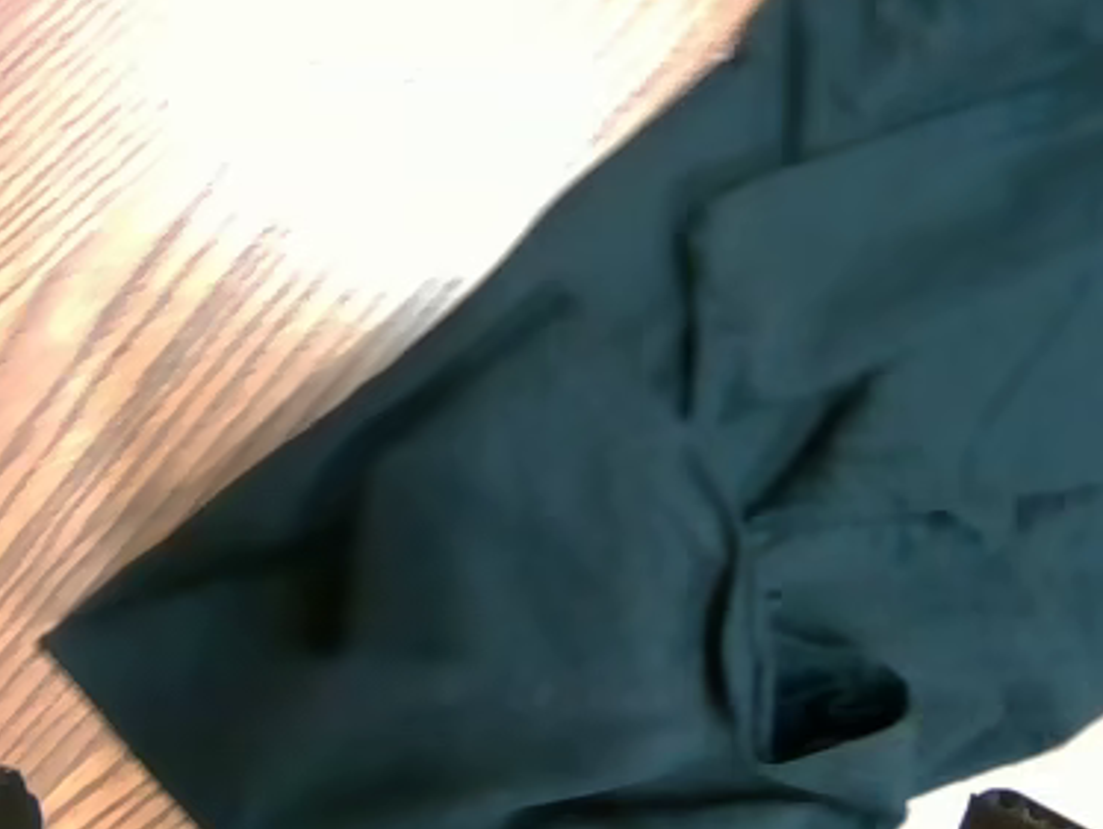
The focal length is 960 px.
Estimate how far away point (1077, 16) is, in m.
0.299
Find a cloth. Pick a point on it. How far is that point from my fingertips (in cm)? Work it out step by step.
Where the fingertips would meet: pixel (491, 822), depth ≈ 9.5 cm
Cloth: pixel (883, 452), depth ≈ 31.5 cm
Forward = object depth - fingertip depth = 31.5 - 9.5 = 22.0 cm
Right of the fingertips ≈ 12.7 cm
Down from the fingertips ≈ -4.4 cm
Straight-line distance = sqrt(forward^2 + right^2 + down^2) = sqrt(22.0^2 + 12.7^2 + (-4.4)^2) = 25.8 cm
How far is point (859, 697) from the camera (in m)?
0.325
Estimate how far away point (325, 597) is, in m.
0.307
